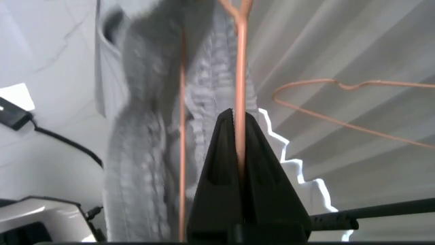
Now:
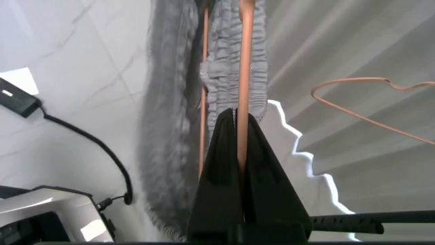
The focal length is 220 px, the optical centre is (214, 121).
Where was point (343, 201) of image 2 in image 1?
[336, 204]
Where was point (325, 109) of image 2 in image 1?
[312, 115]
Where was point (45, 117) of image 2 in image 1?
[35, 129]
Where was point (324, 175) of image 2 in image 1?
[316, 180]
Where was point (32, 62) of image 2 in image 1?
[27, 77]
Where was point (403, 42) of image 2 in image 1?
[377, 49]
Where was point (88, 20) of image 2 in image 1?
[80, 35]
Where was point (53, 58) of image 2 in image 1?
[45, 72]
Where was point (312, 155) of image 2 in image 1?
[301, 162]
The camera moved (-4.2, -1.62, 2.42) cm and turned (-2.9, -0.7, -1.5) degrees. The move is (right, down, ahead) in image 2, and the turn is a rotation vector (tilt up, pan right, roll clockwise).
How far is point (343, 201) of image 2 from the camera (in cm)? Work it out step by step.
In image 1: (336, 204)
Lens distortion: small
With the camera's turn undone = (336, 204) rotated by (2.9, 0.7, 1.5) degrees = (335, 195)
Shift in x = 335 − 343 = -8 px, too small to triangulate
Depth ≈ 125.1 cm
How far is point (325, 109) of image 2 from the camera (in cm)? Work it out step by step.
In image 1: (312, 115)
Lens distortion: small
With the camera's turn undone = (312, 115) rotated by (2.9, 0.7, 1.5) degrees = (316, 106)
Shift in x = 316 − 325 = -9 px, too small to triangulate
Depth ≈ 114.0 cm
